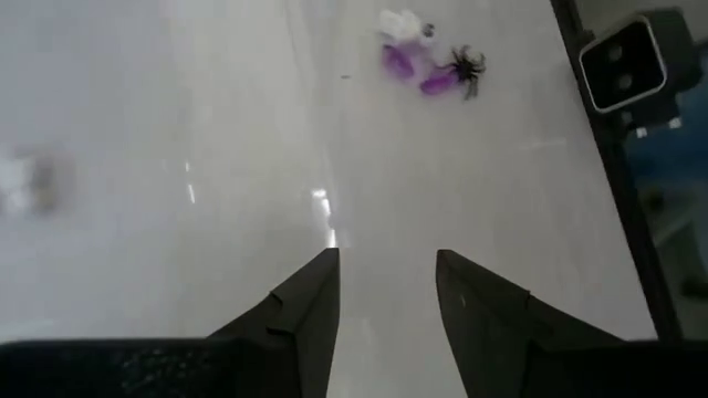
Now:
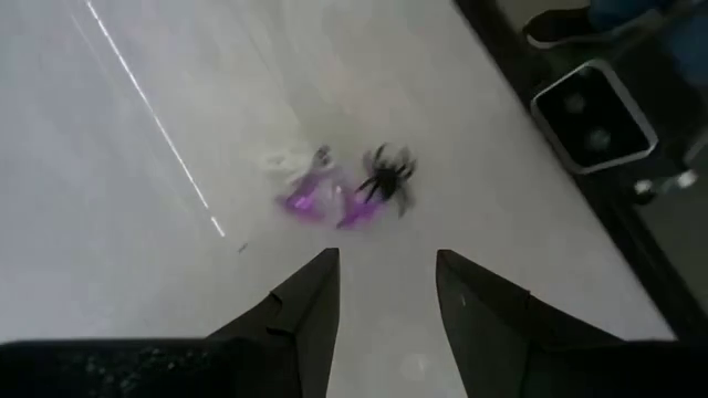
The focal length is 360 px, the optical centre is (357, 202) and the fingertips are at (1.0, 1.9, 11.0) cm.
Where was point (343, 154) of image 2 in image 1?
[441, 35]
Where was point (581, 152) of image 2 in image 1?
[605, 94]
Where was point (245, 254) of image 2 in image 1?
[346, 84]
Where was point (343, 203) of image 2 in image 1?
[429, 70]
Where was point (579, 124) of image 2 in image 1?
[610, 71]
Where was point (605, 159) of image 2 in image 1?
[621, 99]
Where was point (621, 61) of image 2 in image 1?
[652, 17]
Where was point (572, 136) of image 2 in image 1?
[601, 82]
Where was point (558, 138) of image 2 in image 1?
[589, 87]
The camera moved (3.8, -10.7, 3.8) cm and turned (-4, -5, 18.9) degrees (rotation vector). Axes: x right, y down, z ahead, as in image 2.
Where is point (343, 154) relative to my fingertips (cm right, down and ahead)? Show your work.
Same point in image 1: (441, 35)
Lens distortion: small
Corrected for the turn = (441, 35) rotated by (4, 5, -18.9) degrees = (411, -24)
Parallax in y = -24 − 154 = -178 px
Pixels from centre = -24 − 202 = -226 px
Depth = (focal length × move down − pixels from centre × move ahead) ÷ parallax = (360 × (-10.7) − (-226) × 3.8) ÷ (-178) = (-3852 − (-858.8)) ÷ (-178) = -2993.2 ÷ (-178) = 16.8 cm
Right of the camera = (x − centre x) × depth ÷ focal length = (343 − 357) × 16.8 ÷ 360 = -0.7 cm
Down from the camera = (y − centre y) × depth ÷ focal length = (154 − 202) × 16.8 ÷ 360 = -2.2 cm
From the fingertips = (right, down, depth) − fingertips = (-0.7, -2.2, 16.8) − (1.0, 1.9, 11.0) = (-1.7, -4.1, 5.8) cm
Between the fingers? no
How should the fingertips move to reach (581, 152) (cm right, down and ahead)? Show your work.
Same point in image 1: (605, 94)
Lens distortion: small
Corrected for the turn = (605, 94) rotated by (4, 5, -18.9) degrees = (604, -30)
Parallax in y = -30 − 152 = -182 px
Pixels from centre = -30 − 202 = -232 px
Depth = (focal length × move down − pixels from centre × move ahead) ÷ parallax = (360 × (-10.7) − (-232) × 3.8) ÷ (-182) = (-3852 − (-881.6)) ÷ (-182) = -2970.4 ÷ (-182) = 16.3 cm
Right of the camera ≈ 10.3 cm
Down from the camera ≈ -2.3 cm
From the fingertips = (right, down, depth) − fingertips = (10.3, -2.3, 16.3) − (1.0, 1.9, 11.0) = (9.3, -4.2, 5.3) cm
Between the fingers? no
